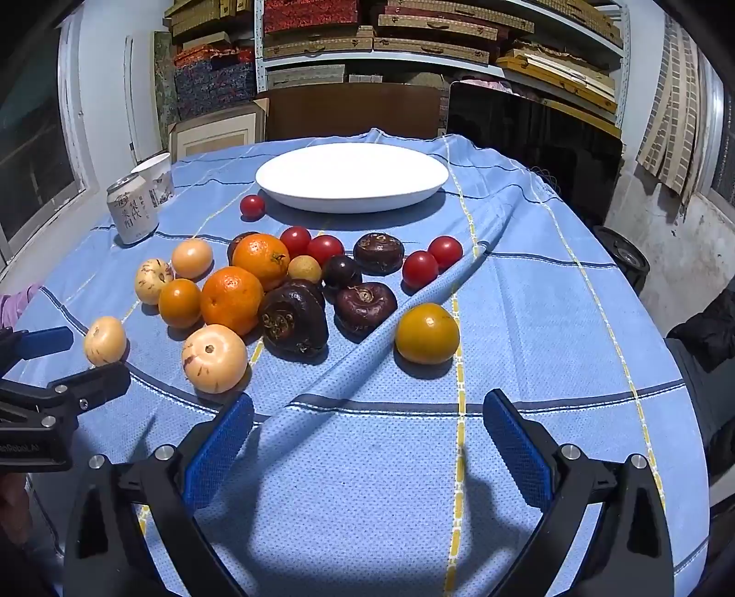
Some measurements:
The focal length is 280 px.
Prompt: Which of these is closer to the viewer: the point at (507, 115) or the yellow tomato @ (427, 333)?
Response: The yellow tomato @ (427, 333).

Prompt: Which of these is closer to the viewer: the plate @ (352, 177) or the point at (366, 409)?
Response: The point at (366, 409).

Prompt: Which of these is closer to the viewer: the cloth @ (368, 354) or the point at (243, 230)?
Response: The cloth @ (368, 354).

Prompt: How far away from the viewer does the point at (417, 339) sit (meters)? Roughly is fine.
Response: 0.16 meters.

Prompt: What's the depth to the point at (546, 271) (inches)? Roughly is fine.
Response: 10 inches.

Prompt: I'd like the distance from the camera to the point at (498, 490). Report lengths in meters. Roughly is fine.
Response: 0.12 meters.

